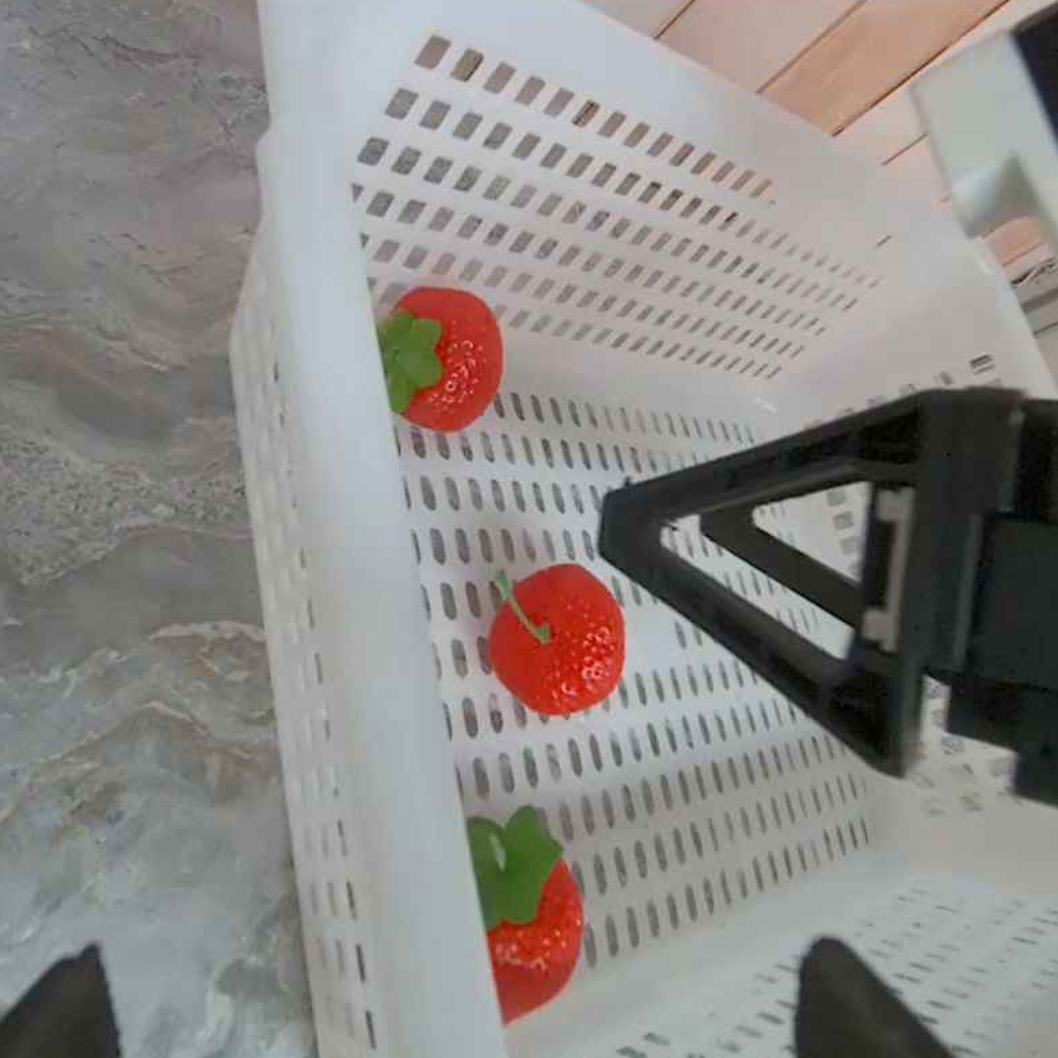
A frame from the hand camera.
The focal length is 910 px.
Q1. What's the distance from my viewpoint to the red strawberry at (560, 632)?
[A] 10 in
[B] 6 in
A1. [A]

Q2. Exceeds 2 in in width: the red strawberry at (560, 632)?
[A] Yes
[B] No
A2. [B]

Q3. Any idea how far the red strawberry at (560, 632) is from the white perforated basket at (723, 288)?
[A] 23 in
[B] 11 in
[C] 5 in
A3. [C]

